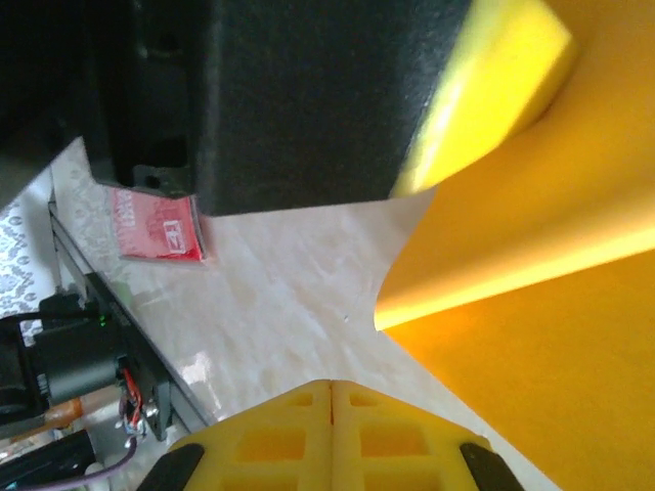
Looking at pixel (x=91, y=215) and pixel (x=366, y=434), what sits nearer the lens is pixel (x=366, y=434).
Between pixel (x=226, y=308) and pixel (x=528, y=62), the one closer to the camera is pixel (x=528, y=62).
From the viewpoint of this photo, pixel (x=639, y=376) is 75 mm away.
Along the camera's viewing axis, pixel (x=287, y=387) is 177 mm out.
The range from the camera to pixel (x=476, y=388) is 96 mm.
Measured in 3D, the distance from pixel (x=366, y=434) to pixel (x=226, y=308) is 149 mm.
